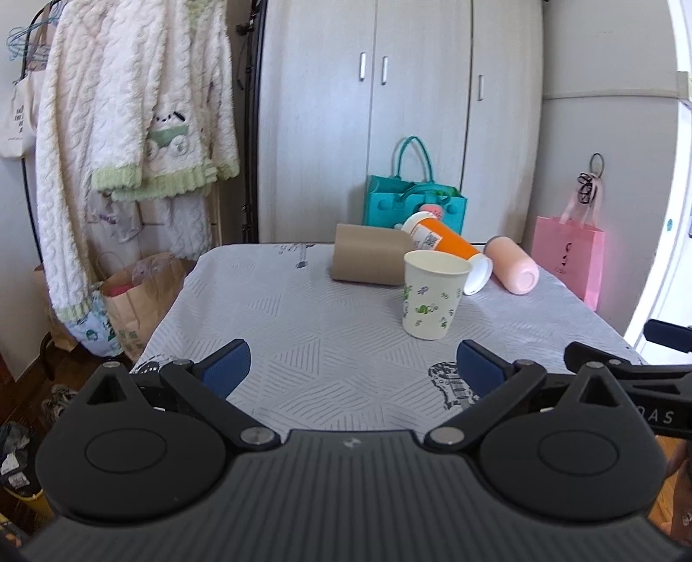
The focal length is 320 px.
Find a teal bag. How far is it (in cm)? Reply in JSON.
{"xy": [392, 199], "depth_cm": 86.5}
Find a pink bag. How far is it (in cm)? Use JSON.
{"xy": [568, 247], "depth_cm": 87.7}
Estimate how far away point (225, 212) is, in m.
1.162
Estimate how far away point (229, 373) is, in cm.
11.3
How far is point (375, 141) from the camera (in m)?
0.983
